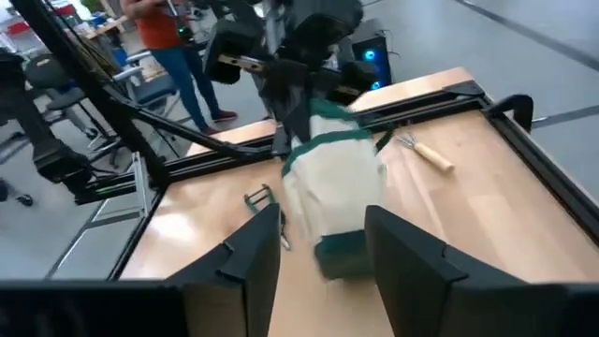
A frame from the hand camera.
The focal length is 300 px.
Input: What distance is the bag seen at <332, 178> from the camera at?
a) 0.15 metres
b) 0.27 metres
Output: b) 0.27 metres
Input: What distance is point <470, 45> from the camera at?
a) 2.64 metres
b) 1.26 metres
c) 5.54 metres
Output: a) 2.64 metres
Input: What distance is point <387, 80> from the camera at?
a) 0.77 metres
b) 1.34 metres
c) 4.07 metres
d) 2.34 metres
Output: d) 2.34 metres
Input: What distance is point <26, 173> from the camera at?
a) 2.53 metres
b) 3.56 metres
c) 5.02 metres
d) 1.79 metres
Output: b) 3.56 metres
Input: What distance is point <344, 15> from the camera at?
a) 0.05 metres
b) 0.28 metres
c) 0.16 metres
d) 0.09 metres
Output: b) 0.28 metres
